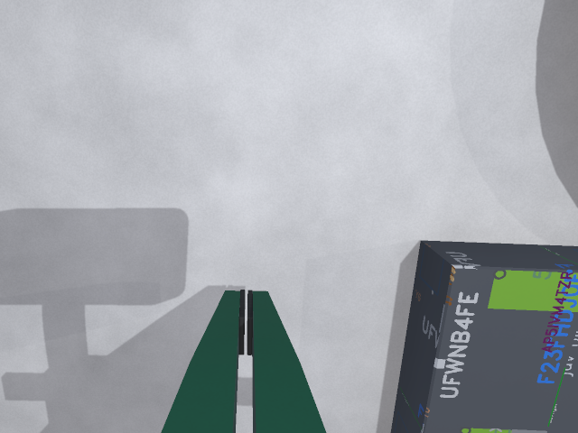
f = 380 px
Depth-wise, along the approach, the spot at pixel 172,384 lies in front of the fingers by 3 cm.
For pointing at the box near 517,340, the required shift in the wrist image is down.
The box near 517,340 sits 15 cm from the camera.
